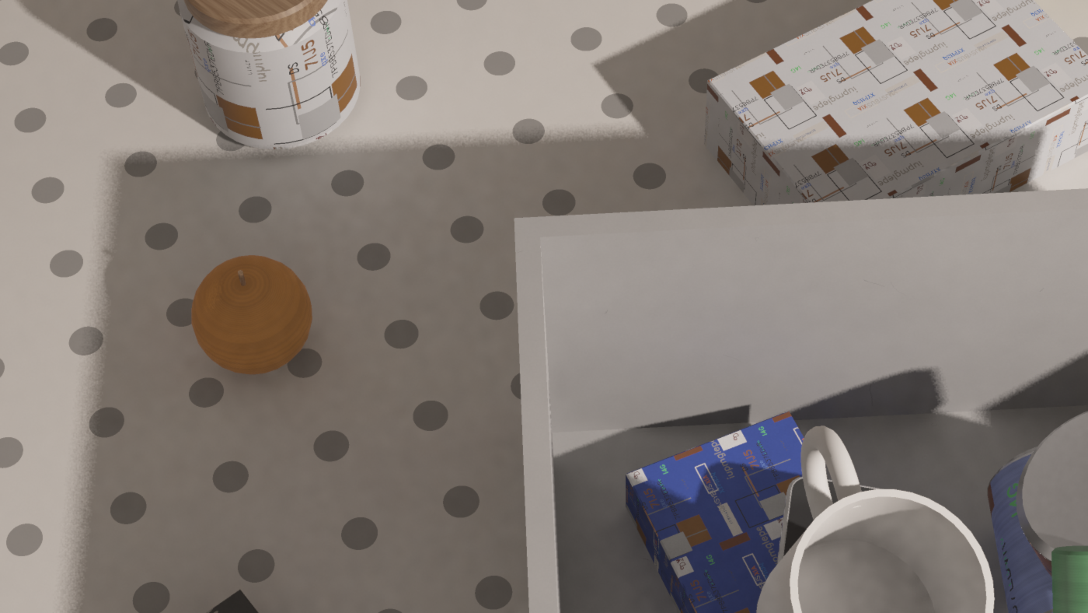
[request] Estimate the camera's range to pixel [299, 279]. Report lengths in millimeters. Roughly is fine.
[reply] Pixel [299, 279] sits about 1037 mm away.
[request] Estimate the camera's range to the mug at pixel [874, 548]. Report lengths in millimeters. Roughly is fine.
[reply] The mug at pixel [874, 548] sits about 873 mm away.
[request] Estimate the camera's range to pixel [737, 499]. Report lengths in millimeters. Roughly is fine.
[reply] Pixel [737, 499] sits about 962 mm away.
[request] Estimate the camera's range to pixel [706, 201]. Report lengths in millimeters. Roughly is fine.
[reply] Pixel [706, 201] sits about 1104 mm away.
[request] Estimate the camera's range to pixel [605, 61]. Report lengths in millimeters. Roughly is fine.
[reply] Pixel [605, 61] sits about 1161 mm away.
